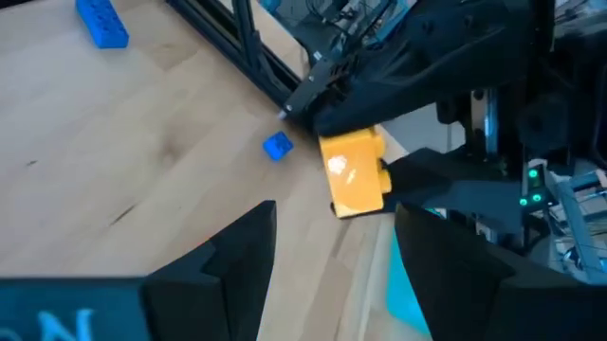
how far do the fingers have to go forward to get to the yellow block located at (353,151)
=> about 2.1 cm
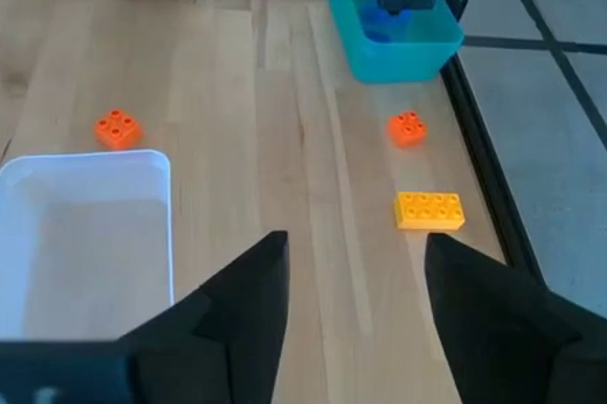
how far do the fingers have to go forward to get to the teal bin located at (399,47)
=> about 42.6 cm
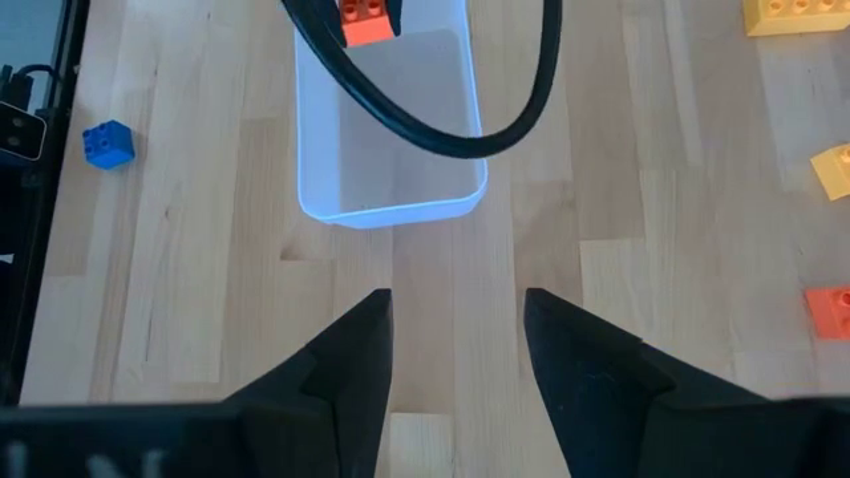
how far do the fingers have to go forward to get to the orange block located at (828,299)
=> about 14.9 cm
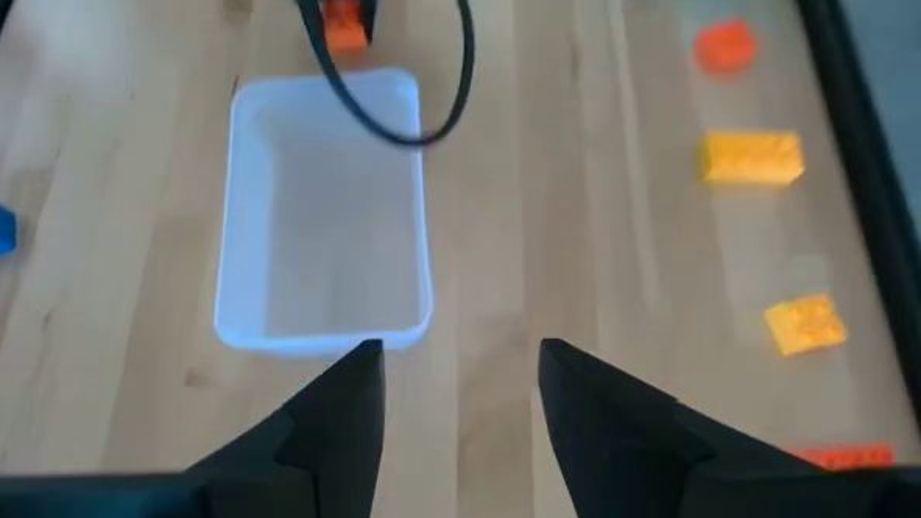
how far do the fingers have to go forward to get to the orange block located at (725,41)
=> about 35.1 cm
